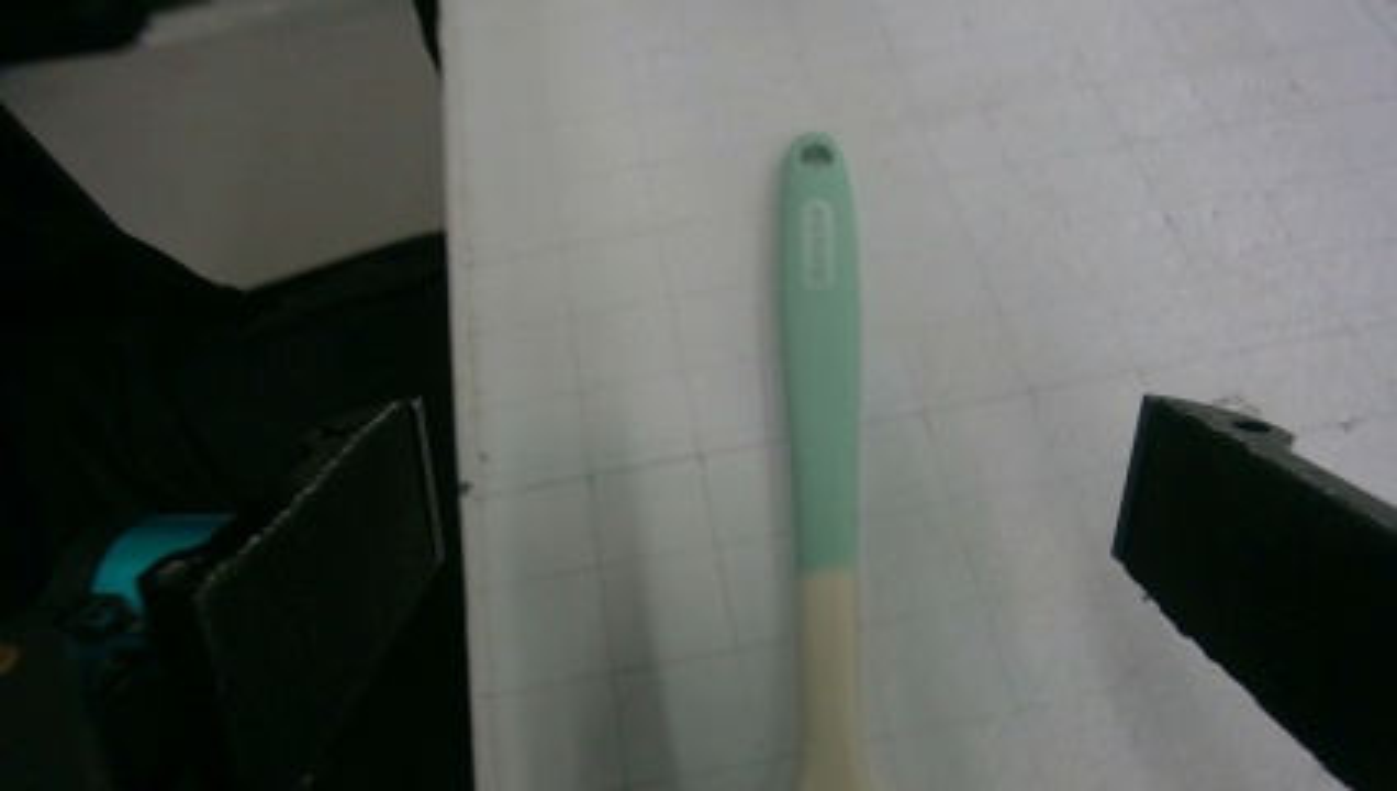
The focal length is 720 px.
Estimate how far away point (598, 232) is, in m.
0.18
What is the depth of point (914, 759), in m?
0.12
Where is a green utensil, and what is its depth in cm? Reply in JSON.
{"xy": [818, 347], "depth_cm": 15.4}
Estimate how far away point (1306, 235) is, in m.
0.16
